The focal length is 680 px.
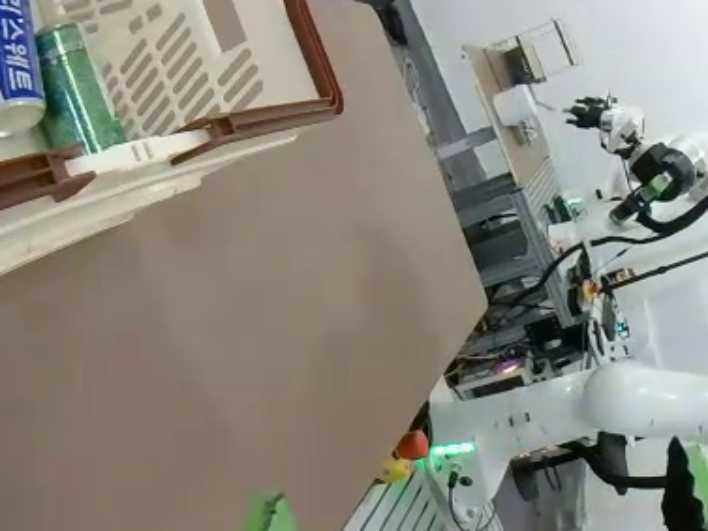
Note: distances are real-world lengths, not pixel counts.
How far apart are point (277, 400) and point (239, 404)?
0.187 ft

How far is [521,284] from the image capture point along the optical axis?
300.0 centimetres

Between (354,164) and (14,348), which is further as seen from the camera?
(354,164)

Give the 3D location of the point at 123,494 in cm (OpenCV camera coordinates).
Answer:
(-16.0, 15.0, 42.4)

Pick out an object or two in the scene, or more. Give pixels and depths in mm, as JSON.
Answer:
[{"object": "blue can", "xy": [0, 10], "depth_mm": 380}, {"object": "green can", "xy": [79, 85], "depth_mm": 436}]

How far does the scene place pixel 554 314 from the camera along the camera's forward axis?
273.4 centimetres

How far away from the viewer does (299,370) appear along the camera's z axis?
659 millimetres

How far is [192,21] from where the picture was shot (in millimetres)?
436

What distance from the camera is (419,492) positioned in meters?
1.051

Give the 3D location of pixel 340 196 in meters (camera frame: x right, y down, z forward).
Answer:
(-0.017, -0.087, 0.851)

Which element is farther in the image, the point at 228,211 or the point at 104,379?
the point at 228,211

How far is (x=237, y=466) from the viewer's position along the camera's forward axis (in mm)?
534

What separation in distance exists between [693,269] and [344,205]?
3731mm

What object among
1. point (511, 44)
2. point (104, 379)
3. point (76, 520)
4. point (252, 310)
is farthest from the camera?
point (511, 44)

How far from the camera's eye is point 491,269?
2.940 metres

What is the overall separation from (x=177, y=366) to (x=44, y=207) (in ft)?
0.982

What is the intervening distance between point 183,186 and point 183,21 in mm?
115

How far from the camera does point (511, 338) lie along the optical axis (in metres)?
3.083
